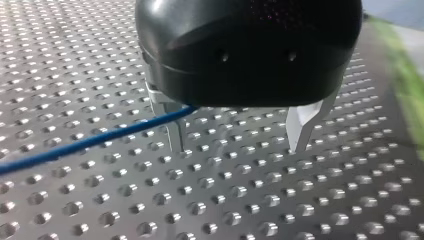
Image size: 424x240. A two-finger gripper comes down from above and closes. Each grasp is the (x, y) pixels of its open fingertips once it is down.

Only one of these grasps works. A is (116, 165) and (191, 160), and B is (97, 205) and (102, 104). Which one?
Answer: A

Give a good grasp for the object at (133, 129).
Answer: [[23, 132], [179, 151]]

